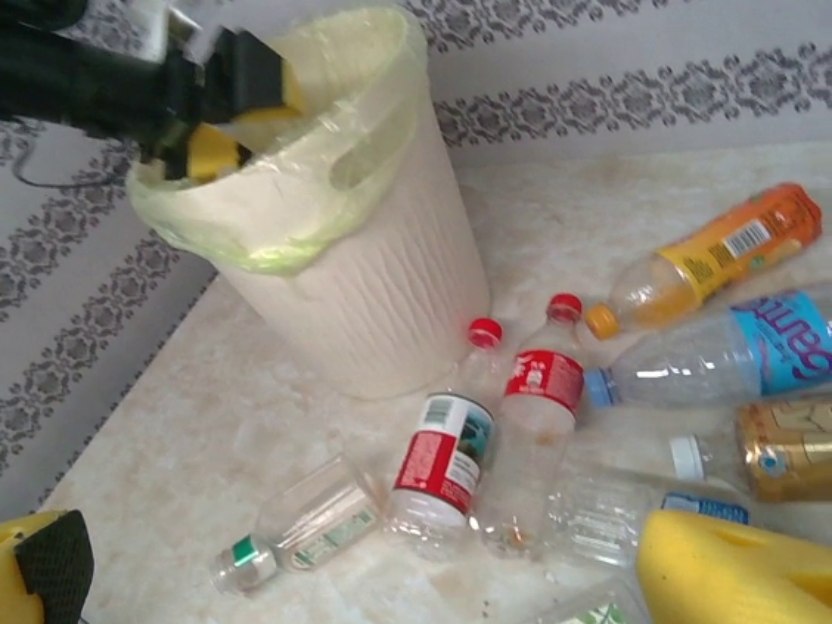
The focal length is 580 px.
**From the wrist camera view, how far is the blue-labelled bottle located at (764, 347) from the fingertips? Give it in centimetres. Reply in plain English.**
The distance from the fingertips to the blue-labelled bottle located at (764, 347) is 42.1 cm.

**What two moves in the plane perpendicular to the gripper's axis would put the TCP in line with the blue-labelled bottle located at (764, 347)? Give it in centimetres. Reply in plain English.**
To line the gripper up with the blue-labelled bottle located at (764, 347) in its own frame, it should move 28.5 cm to the right and 12.0 cm down.

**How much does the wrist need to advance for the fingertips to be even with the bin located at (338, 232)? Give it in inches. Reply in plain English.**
The forward distance from the fingertips along the gripper's pointing direction to the bin located at (338, 232) is 13.7 in.

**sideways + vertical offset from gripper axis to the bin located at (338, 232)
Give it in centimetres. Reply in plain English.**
To line the gripper up with the bin located at (338, 232) in its own frame, it should move 1.5 cm to the left and 5.6 cm down.

